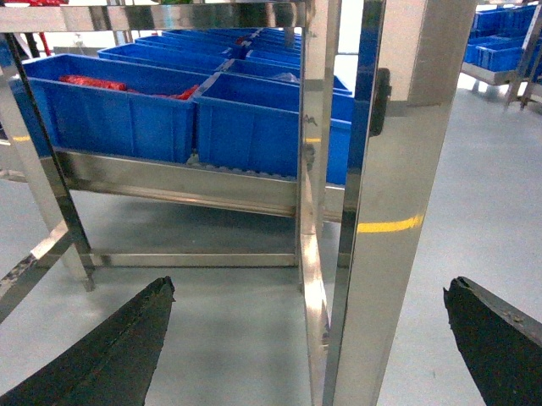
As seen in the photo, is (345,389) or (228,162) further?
(228,162)

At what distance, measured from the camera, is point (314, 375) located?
0.515 m

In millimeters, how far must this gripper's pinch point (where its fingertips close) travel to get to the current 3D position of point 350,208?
108

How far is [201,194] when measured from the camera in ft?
2.878

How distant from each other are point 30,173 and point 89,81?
430 mm

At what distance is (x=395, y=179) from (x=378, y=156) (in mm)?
17

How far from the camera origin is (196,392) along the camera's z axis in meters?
0.667

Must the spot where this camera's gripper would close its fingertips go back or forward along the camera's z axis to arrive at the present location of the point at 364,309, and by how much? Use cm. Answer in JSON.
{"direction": "forward", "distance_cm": 13.4}

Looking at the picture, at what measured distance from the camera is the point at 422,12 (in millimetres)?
140

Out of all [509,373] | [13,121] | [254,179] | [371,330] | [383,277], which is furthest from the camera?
[254,179]

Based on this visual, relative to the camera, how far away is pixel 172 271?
0.961 meters

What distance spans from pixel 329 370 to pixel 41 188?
0.733 meters

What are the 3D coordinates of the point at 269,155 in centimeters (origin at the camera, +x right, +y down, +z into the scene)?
(-1.9, -14.2, 87.6)

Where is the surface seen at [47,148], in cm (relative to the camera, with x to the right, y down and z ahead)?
(-49.2, -13.3, 72.4)

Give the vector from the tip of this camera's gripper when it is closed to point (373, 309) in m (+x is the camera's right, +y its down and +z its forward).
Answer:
(0.057, 0.046, 0.134)

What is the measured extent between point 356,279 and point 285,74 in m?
1.366

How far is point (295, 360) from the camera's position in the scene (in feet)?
2.385

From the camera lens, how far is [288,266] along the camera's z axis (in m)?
0.985

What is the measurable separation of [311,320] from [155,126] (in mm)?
582

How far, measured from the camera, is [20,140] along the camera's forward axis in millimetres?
677

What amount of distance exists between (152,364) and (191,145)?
84.9cm

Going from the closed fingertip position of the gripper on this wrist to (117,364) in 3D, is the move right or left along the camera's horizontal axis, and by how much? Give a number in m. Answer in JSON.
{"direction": "left", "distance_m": 0.045}

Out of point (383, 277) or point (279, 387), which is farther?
point (279, 387)

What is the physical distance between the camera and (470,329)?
87 millimetres

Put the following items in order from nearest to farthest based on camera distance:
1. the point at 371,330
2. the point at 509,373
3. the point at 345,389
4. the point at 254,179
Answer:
the point at 509,373 → the point at 371,330 → the point at 345,389 → the point at 254,179

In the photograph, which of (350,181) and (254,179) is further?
(254,179)

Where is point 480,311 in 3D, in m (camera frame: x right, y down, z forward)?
(0.050, 0.025, 0.082)
